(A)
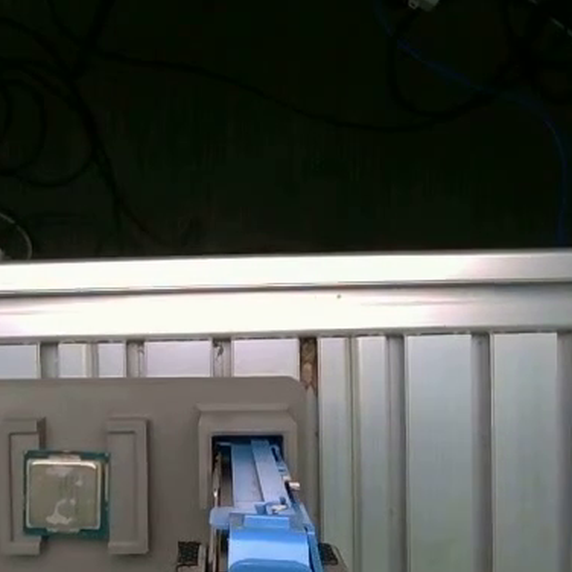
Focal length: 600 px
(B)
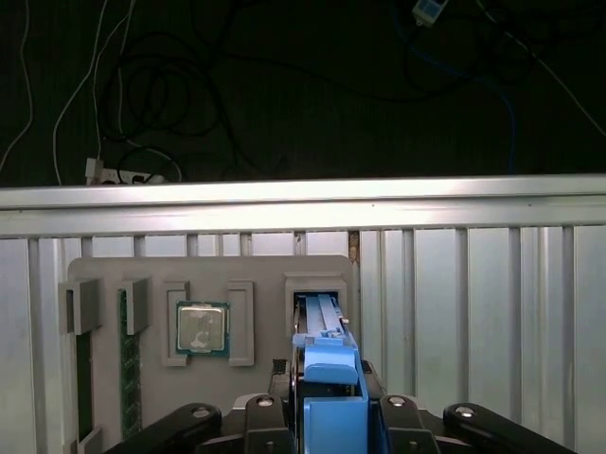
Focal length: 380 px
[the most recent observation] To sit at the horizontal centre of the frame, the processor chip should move right.
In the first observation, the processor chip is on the left.
